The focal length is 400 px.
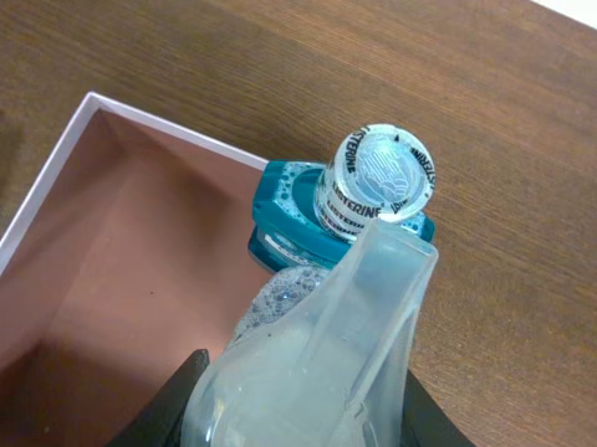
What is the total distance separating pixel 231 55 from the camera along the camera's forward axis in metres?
0.329

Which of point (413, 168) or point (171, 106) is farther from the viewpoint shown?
point (171, 106)

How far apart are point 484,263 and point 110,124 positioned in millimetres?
276

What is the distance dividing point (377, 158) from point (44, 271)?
205mm

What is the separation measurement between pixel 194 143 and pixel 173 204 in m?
0.093

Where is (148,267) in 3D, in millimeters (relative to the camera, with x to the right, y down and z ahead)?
(-104, 31, 275)

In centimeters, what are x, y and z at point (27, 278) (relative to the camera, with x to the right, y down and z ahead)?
(-14.7, 3.0, 21.0)

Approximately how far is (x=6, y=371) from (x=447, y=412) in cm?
28.1

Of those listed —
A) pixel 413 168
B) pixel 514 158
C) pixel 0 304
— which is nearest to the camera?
pixel 413 168

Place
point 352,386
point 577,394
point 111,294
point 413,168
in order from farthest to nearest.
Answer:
point 577,394
point 111,294
point 413,168
point 352,386

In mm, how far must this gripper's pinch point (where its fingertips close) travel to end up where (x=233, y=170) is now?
146

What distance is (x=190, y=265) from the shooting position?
0.279m

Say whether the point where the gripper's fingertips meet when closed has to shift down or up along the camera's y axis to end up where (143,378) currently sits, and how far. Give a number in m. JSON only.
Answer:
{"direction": "down", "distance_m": 0.066}

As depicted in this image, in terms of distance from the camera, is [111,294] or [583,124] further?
[583,124]

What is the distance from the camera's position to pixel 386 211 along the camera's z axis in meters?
0.121

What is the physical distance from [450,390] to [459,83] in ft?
0.808

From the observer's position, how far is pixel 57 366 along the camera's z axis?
25.1 cm

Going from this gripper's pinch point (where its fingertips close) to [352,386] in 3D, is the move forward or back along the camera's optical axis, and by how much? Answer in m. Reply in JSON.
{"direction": "back", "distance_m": 0.022}

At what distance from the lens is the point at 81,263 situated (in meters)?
0.268

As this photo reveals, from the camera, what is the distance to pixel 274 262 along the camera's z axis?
24.5 cm

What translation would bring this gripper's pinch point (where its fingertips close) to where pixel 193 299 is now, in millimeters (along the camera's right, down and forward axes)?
(-67, 18, 179)

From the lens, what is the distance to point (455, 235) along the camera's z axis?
31.4 cm

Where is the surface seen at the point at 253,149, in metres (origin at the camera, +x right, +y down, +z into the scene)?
(-0.035, -0.057, 0.309)

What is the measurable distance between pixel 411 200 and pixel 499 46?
323 millimetres

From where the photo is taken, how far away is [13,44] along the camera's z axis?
0.305m

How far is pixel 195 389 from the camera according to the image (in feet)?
0.238

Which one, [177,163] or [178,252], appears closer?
[177,163]
